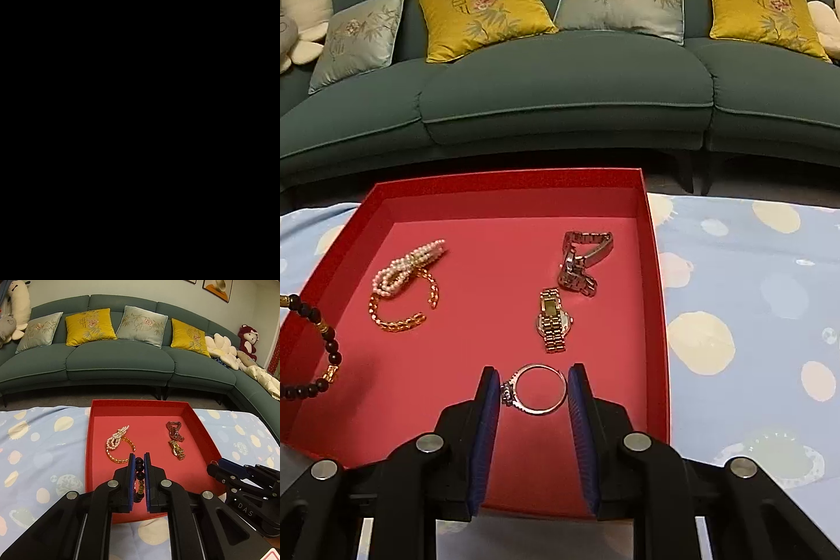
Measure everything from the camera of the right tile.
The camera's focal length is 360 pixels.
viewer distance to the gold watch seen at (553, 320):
223 millimeters.
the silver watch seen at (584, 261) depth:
258 millimeters.
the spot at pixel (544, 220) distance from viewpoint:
303 millimeters.
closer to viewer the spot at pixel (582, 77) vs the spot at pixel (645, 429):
The spot at pixel (645, 429).
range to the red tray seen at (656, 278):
195 millimeters.
